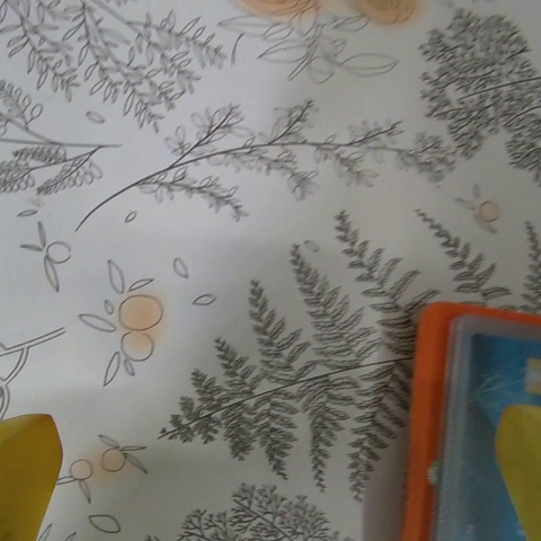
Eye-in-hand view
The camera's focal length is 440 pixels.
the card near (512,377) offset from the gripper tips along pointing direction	3.7 centimeters.
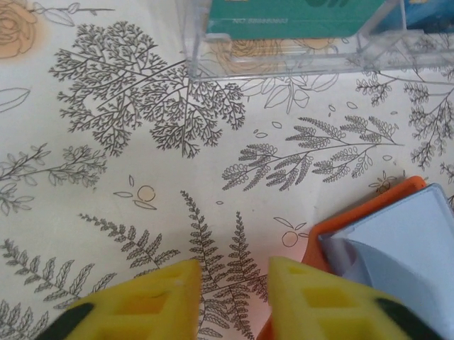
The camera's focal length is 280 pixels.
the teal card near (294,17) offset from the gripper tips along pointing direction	7.8 centimeters.
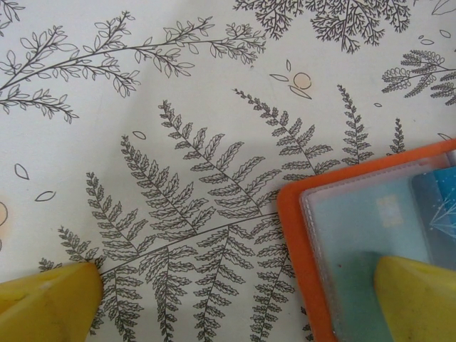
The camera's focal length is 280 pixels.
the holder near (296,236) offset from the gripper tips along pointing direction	1.1 centimeters.
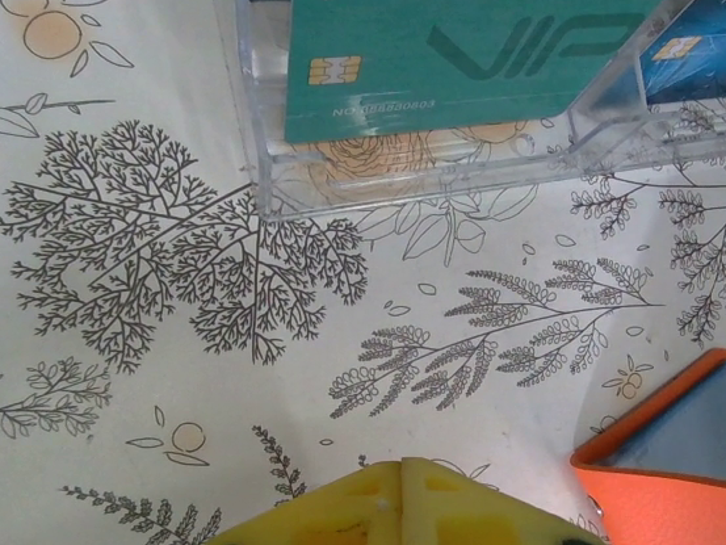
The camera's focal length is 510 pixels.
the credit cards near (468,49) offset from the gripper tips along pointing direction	5.9 centimeters.
